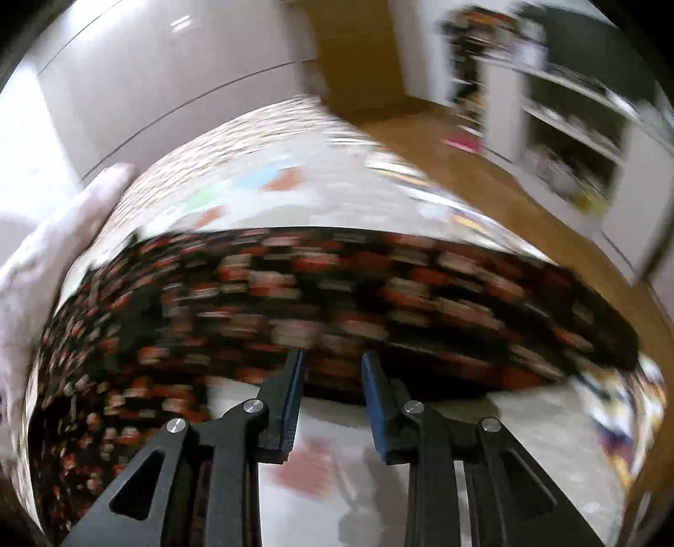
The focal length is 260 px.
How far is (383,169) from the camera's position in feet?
1.124

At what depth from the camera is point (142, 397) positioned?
180mm

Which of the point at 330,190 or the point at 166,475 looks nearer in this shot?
the point at 166,475

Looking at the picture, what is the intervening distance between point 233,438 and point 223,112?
2.209 metres

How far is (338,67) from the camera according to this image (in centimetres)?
192.5

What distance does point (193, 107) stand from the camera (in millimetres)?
1405

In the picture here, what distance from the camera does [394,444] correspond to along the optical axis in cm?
6.5

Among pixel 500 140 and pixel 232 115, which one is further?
pixel 232 115

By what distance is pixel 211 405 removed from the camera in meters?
0.177

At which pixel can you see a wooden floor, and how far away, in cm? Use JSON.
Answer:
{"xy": [527, 202], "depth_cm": 104.6}

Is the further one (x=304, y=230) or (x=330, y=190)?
(x=330, y=190)

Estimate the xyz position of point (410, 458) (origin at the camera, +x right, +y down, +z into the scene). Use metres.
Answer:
(0.023, 0.051, 0.063)

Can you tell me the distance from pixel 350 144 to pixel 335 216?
0.799ft

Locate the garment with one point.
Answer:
(337, 295)

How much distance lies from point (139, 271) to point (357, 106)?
2878 mm

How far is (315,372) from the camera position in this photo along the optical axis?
168 mm

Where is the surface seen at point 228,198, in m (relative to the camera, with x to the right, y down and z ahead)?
(-0.181, -0.158, 0.403)

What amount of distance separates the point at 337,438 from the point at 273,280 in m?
0.137

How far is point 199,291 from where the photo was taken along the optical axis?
0.232 m
